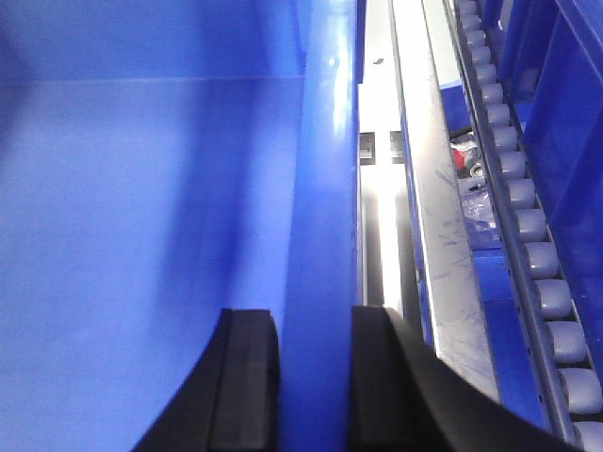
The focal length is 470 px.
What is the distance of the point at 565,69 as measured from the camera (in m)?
0.355

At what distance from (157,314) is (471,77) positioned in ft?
1.497

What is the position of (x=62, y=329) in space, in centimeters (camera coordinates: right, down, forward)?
(-13.9, 7.1, 27.8)

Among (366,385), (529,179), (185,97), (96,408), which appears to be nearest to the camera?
(366,385)

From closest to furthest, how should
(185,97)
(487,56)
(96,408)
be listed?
(96,408)
(185,97)
(487,56)

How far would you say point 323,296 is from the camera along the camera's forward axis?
0.109 m

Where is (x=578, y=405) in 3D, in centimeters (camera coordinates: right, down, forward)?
(18.6, 13.1, 31.4)

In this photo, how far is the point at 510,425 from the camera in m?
0.068

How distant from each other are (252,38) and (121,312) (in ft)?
0.634

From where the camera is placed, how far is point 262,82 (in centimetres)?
34.3

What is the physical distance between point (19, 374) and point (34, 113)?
18.8 cm

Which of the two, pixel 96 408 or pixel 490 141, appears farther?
pixel 490 141

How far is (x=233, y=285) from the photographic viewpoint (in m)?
0.281

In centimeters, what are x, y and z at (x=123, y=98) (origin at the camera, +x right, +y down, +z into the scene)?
(-12.9, -8.2, 34.6)

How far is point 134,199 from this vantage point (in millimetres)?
312

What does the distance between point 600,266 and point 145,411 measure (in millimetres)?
312

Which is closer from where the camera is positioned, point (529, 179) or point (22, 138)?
point (22, 138)

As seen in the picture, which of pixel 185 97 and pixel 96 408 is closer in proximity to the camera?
pixel 96 408

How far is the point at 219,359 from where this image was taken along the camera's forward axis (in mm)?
89

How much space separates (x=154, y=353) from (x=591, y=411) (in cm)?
28.4

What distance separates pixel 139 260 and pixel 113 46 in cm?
15.2

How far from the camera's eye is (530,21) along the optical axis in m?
0.429

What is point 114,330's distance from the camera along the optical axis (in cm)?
27.3
